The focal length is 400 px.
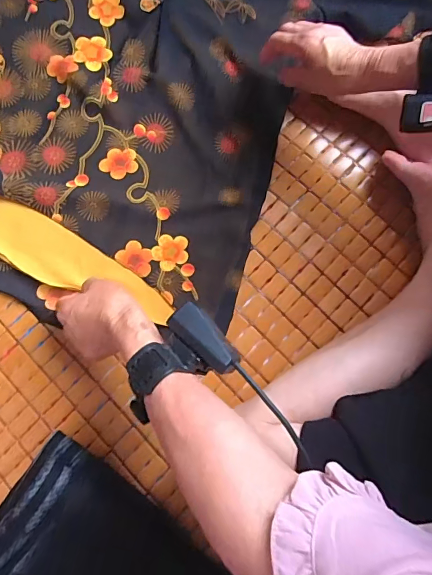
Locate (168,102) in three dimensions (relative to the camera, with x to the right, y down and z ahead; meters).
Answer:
(-0.065, -0.256, 0.496)

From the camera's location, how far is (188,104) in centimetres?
49.7

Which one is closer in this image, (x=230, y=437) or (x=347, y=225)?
(x=230, y=437)

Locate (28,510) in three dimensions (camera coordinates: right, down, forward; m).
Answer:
(-0.174, 0.195, 0.401)

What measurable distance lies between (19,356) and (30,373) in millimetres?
25

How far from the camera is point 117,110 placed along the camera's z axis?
0.49 meters

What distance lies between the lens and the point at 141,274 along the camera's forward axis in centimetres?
48.9

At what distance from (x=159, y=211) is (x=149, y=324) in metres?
0.17

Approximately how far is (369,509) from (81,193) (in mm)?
418

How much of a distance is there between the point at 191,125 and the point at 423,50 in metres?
0.28

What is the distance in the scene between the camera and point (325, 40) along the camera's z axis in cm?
37.8

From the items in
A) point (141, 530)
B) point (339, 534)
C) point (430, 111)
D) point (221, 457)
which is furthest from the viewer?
point (141, 530)

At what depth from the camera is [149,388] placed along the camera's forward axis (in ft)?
1.11

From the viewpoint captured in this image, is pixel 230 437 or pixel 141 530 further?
pixel 141 530

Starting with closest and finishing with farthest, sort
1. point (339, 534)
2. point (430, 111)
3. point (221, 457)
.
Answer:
point (339, 534), point (221, 457), point (430, 111)

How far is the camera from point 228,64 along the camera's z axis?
19.45 inches

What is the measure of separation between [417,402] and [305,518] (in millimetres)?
280

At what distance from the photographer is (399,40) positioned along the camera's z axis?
0.51 meters

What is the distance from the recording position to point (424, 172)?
448mm

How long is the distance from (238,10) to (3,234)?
1.428ft

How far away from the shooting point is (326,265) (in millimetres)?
501

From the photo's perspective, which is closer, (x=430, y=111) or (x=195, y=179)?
(x=430, y=111)

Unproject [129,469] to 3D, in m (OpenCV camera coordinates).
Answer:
(-0.098, 0.191, 0.480)
